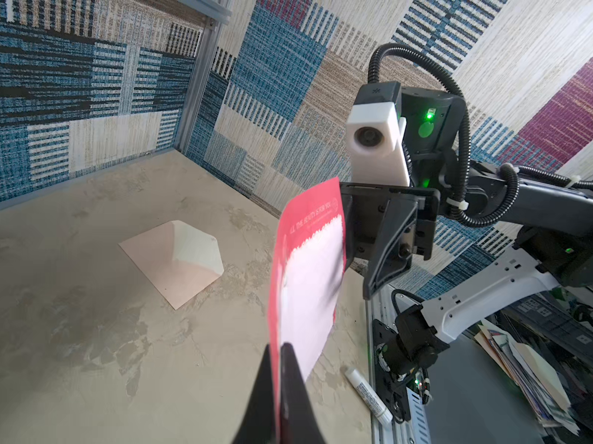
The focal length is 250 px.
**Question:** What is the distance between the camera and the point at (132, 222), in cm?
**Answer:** 48.3

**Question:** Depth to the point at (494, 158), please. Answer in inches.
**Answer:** 25.4

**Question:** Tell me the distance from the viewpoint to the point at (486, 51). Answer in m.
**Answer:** 0.559

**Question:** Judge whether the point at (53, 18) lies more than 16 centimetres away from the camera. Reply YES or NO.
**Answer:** YES

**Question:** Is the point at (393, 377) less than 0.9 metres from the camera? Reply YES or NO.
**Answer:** YES

